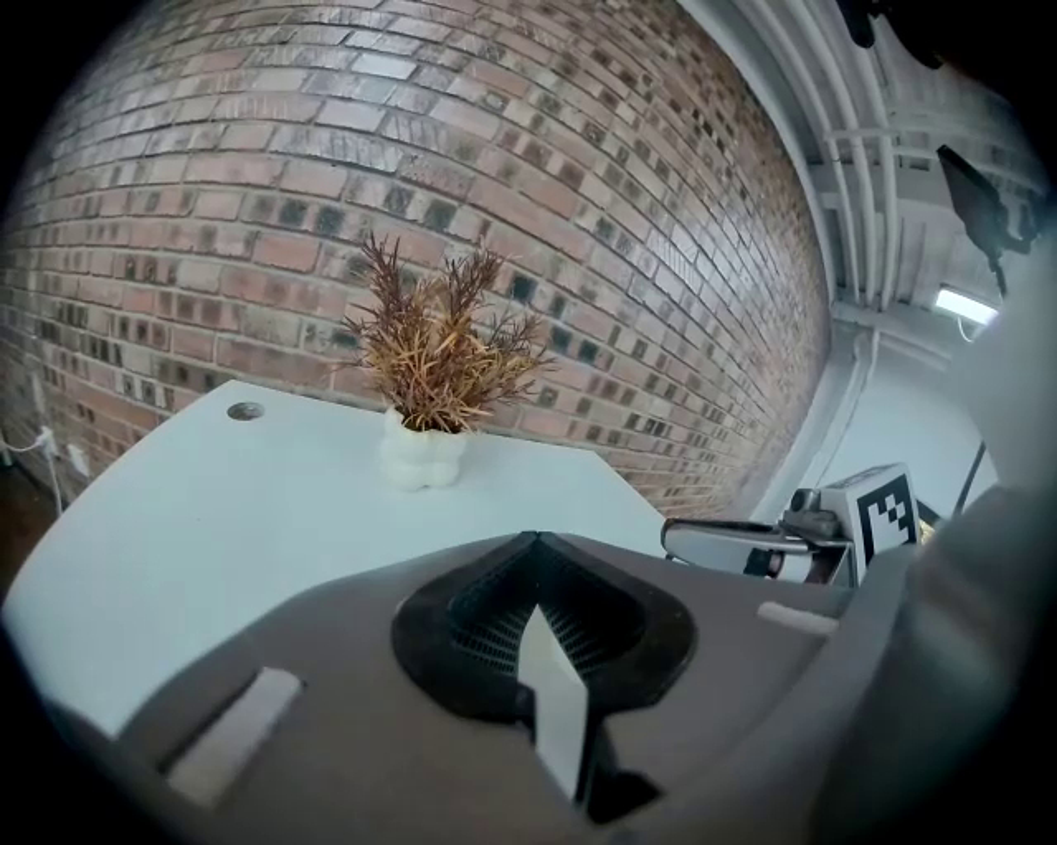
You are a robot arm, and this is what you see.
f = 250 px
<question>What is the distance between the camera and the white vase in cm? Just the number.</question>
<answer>25.4</answer>
